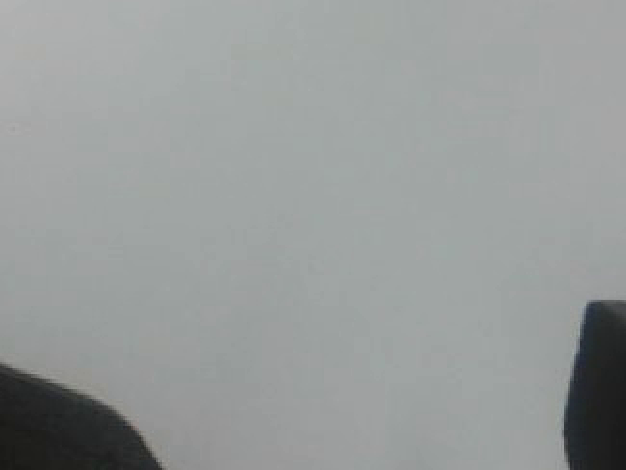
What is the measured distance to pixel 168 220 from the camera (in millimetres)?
368

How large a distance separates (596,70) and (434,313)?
127 mm

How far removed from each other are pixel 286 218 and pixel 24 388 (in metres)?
0.112

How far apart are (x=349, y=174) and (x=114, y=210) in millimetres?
92

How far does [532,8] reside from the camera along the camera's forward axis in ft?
1.348

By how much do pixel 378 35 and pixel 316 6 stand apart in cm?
3.0

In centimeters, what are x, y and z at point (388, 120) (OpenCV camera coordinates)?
(3.0, -4.6, 38.8)

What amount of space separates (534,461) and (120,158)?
0.612 feet

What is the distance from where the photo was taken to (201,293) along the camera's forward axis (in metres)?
0.358

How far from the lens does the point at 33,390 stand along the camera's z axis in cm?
34.3

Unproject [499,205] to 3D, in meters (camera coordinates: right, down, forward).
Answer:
(0.071, -0.012, 0.374)

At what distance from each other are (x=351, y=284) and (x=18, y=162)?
5.50 inches

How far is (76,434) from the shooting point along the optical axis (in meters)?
0.338

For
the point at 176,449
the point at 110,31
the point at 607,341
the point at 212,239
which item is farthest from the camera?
the point at 110,31

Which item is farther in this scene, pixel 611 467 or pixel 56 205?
pixel 56 205

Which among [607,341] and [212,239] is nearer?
[607,341]

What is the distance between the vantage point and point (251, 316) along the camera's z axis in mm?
355

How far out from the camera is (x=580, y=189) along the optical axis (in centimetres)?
37.7

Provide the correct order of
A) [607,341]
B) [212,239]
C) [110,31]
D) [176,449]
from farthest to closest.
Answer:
1. [110,31]
2. [212,239]
3. [176,449]
4. [607,341]

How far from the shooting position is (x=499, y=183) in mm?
377

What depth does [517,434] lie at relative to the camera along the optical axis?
1.119 feet

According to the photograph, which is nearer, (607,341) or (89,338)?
(607,341)

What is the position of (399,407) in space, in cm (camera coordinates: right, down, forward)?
(2.9, 5.8, 34.4)
